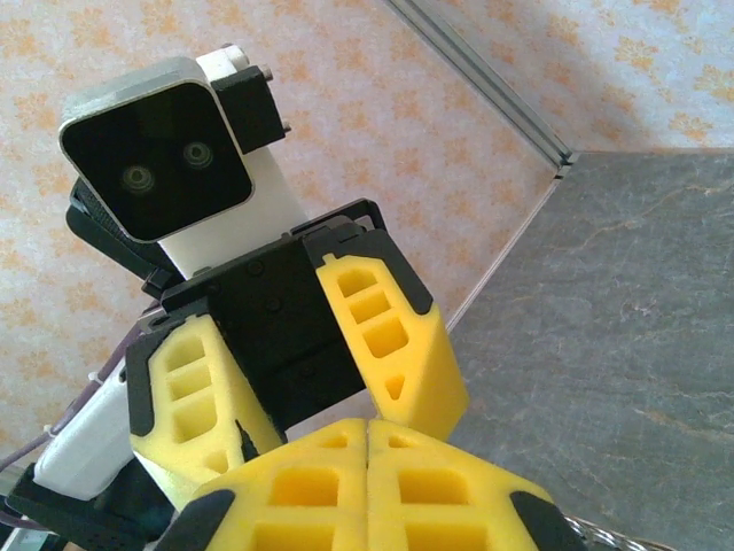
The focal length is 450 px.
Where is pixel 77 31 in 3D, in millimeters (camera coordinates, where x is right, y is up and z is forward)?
(-415, 339, 627)

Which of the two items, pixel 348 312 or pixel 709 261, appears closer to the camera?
pixel 348 312

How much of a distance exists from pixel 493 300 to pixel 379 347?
653mm

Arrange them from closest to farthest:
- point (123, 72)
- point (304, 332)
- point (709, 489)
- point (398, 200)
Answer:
point (304, 332), point (709, 489), point (123, 72), point (398, 200)

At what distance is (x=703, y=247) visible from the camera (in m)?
0.489

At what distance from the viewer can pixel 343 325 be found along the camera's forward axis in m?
0.119

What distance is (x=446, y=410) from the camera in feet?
0.368

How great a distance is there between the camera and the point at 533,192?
2.848ft

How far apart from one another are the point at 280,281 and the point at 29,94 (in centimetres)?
70.9

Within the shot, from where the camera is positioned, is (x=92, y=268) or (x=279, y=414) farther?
(x=92, y=268)

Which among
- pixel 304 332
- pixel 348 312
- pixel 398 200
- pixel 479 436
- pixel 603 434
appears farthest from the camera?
pixel 398 200

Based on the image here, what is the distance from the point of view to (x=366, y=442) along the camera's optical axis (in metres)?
0.079

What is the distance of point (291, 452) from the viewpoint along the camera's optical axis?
0.246ft

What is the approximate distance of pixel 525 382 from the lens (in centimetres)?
58.5

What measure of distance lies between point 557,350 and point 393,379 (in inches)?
20.75

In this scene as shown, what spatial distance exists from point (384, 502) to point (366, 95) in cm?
75.6

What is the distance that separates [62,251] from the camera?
2.281ft

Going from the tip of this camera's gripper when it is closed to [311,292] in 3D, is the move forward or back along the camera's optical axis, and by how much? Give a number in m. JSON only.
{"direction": "forward", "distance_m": 0.064}

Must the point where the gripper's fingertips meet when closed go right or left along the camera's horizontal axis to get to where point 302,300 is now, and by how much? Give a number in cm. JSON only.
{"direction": "left", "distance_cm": 2.5}

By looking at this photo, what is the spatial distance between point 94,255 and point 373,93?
521mm

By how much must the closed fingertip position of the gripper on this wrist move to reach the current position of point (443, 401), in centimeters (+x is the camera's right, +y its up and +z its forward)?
(1.7, 0.3, 1.7)

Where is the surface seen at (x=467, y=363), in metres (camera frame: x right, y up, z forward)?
(0.150, -0.144, 0.703)

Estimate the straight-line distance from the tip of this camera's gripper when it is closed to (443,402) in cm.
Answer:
2.5

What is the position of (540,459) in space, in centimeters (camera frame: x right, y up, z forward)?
(19.1, -21.3, 50.4)

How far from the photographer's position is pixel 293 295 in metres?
0.157

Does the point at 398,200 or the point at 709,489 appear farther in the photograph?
the point at 398,200
